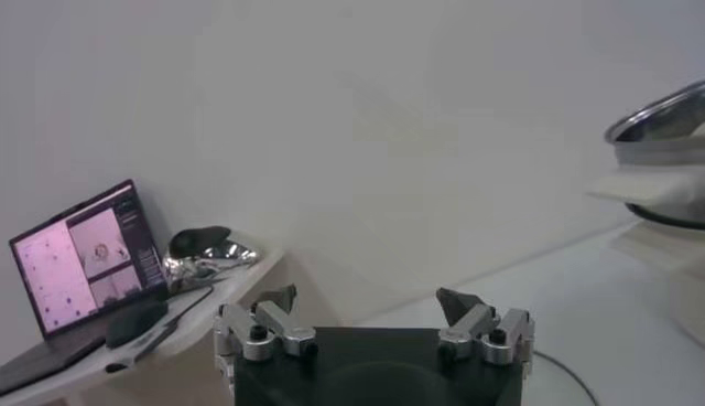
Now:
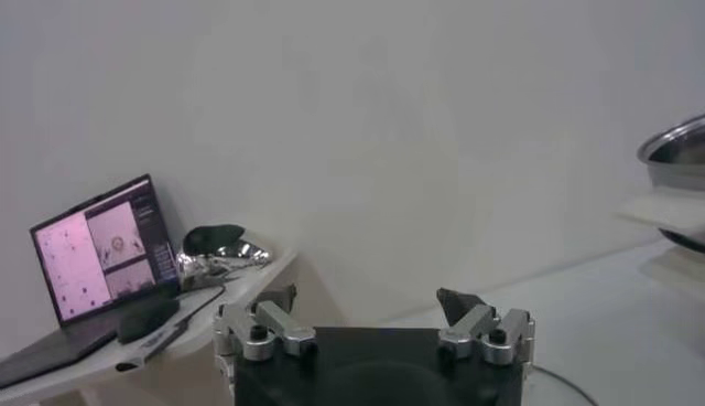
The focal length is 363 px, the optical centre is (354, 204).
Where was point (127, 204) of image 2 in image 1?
[110, 211]
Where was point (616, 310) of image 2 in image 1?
[594, 289]
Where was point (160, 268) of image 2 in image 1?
[146, 274]
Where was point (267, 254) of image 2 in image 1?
[254, 254]
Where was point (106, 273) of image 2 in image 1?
[90, 281]
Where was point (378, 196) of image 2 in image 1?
[362, 192]
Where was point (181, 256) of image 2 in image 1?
[167, 260]
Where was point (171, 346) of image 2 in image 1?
[160, 346]
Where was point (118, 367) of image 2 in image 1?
[108, 369]
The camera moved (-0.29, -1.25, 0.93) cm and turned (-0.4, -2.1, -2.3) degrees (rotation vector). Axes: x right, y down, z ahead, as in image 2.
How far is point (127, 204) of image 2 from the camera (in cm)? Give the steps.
In image 1: (110, 211)
Lens distortion: small
Corrected for the turn = (110, 211) rotated by (0.4, 2.1, 2.3) degrees = (129, 199)
Parallax in y = 199 − 204 = -5 px, too small to triangulate
Depth ≈ 81.1 cm
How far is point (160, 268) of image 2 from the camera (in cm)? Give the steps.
In image 1: (146, 274)
Lens distortion: small
Corrected for the turn = (146, 274) rotated by (0.4, 2.1, 2.3) degrees = (161, 262)
Parallax in y = 262 − 268 = -6 px, too small to triangulate
Depth ≈ 79.2 cm
